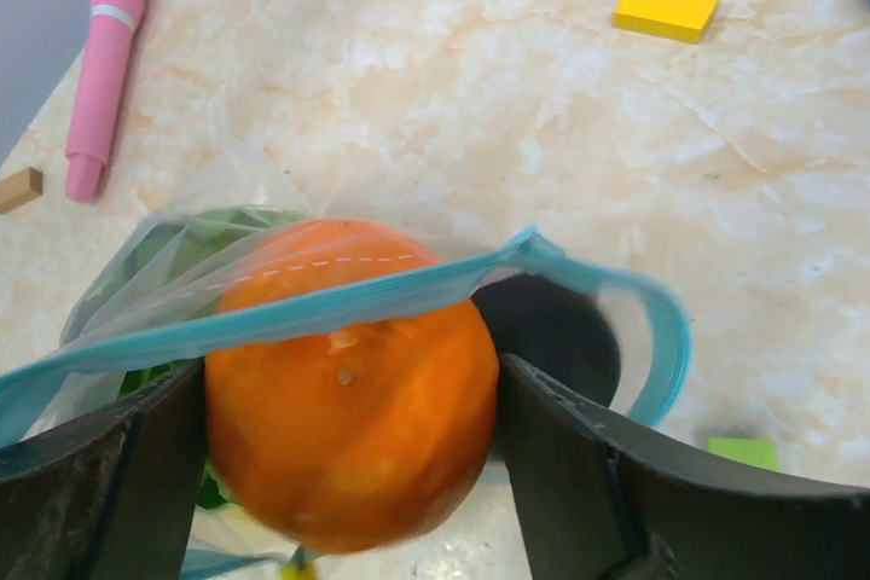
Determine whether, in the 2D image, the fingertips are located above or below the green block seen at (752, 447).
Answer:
Above
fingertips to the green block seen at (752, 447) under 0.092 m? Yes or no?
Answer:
No
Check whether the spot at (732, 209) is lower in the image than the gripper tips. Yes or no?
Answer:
No
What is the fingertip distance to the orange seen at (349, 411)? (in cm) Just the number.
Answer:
3.2
